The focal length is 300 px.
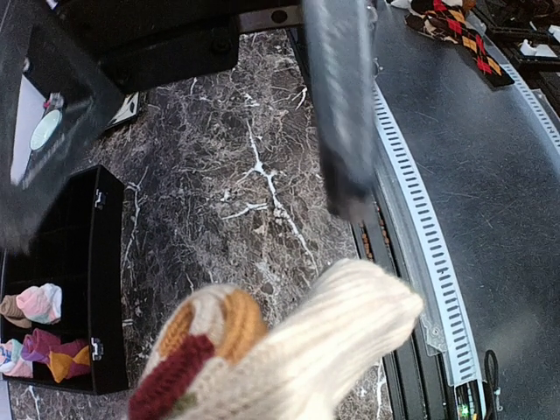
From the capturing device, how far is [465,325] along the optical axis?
0.323 m

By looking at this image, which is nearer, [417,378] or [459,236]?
[417,378]

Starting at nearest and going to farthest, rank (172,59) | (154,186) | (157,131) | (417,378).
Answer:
(417,378)
(172,59)
(154,186)
(157,131)

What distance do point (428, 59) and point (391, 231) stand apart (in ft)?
1.278

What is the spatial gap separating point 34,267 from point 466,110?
821 millimetres

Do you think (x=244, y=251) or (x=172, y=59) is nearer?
(x=172, y=59)

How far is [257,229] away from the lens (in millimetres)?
427

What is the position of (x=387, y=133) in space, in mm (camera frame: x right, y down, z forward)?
(186, -126, 454)

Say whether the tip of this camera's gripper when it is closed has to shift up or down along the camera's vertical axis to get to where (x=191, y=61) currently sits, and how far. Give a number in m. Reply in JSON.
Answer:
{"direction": "up", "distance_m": 0.108}

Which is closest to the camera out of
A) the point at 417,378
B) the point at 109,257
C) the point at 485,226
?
the point at 417,378

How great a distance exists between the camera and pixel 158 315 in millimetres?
399

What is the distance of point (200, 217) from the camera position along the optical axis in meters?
0.450

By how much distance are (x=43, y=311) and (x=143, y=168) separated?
0.303 meters

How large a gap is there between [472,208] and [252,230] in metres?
0.333

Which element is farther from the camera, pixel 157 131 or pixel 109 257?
pixel 157 131

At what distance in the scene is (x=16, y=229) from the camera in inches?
2.12

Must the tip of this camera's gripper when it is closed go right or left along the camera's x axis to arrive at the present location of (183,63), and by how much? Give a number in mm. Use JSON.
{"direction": "left", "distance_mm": 35}

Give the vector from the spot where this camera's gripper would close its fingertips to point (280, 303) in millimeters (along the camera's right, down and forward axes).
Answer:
(8, 66, 290)

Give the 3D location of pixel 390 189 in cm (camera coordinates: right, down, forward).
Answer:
(17.2, -3.2, 41.6)

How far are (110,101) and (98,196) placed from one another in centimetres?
37.7

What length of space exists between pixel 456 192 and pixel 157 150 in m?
0.513

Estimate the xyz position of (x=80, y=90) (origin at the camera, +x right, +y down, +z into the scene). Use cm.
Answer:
(-6.7, -4.2, 8.5)

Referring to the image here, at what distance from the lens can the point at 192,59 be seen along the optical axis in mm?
96

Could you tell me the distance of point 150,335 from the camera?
1.277 ft

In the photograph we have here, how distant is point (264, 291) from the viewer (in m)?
0.391

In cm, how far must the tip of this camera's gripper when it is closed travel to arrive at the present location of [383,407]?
31.9

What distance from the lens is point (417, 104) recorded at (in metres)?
0.467
